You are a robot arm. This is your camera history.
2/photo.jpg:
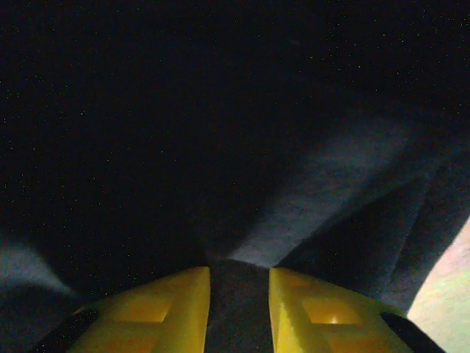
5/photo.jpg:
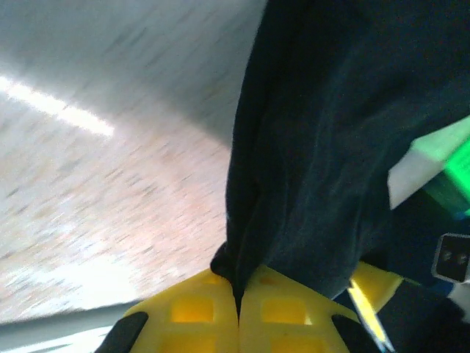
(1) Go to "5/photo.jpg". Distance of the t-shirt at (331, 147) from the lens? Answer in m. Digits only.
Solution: 0.166
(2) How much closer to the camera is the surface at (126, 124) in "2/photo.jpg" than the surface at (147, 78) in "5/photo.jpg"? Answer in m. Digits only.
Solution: 0.032
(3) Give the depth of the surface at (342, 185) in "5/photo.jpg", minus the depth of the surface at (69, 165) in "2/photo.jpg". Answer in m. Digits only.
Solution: 0.132
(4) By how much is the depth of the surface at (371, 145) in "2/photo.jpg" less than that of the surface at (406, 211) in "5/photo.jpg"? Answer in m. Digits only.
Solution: 0.616
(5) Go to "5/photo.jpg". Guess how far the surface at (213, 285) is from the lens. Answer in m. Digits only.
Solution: 0.075
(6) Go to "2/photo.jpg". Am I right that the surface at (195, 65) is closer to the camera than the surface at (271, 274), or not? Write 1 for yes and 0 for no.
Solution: 1
